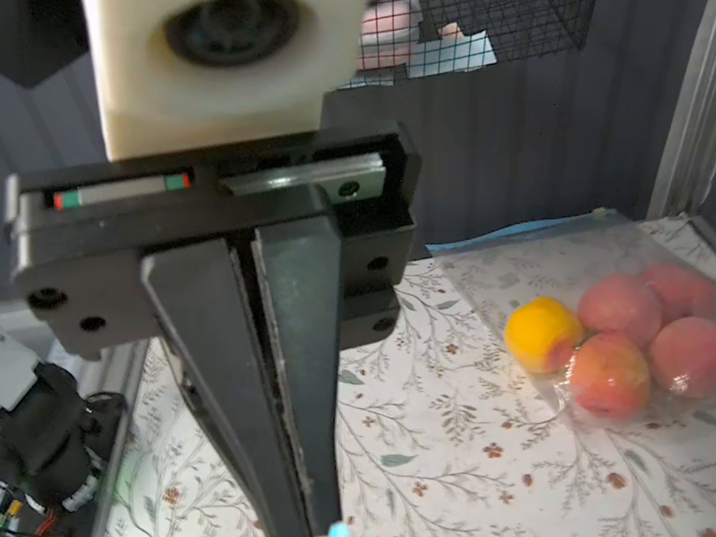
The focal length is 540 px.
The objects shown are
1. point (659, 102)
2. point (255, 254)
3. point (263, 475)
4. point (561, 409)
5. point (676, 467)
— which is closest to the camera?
point (263, 475)

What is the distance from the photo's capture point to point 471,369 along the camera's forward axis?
1.926ft

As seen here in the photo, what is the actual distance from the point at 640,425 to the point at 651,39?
16.27 inches

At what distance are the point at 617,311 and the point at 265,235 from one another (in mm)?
477

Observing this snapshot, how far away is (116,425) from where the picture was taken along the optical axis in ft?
1.897

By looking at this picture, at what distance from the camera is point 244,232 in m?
0.123

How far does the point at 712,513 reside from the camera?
0.440 m

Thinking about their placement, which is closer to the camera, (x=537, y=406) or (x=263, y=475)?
(x=263, y=475)

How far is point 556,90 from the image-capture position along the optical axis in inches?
26.75

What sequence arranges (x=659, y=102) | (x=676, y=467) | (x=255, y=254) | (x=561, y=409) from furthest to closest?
(x=659, y=102), (x=561, y=409), (x=676, y=467), (x=255, y=254)

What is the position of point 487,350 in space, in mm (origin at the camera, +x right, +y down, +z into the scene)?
(142, 87, 603)

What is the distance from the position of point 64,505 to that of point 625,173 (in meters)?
0.765

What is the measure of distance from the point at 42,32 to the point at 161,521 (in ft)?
1.452

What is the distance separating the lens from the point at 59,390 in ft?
1.534

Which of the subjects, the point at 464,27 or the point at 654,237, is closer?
the point at 464,27

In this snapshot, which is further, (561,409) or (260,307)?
(561,409)

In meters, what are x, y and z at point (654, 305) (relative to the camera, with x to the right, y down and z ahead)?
(0.277, 0.035, 0.519)

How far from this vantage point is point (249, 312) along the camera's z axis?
11.5 centimetres

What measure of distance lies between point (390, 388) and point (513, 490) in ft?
0.528

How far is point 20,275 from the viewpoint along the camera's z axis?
111mm

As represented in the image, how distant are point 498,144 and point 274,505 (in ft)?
2.187

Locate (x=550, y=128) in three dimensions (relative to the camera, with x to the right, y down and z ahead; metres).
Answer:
(0.238, -0.160, 0.706)

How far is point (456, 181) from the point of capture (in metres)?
0.738
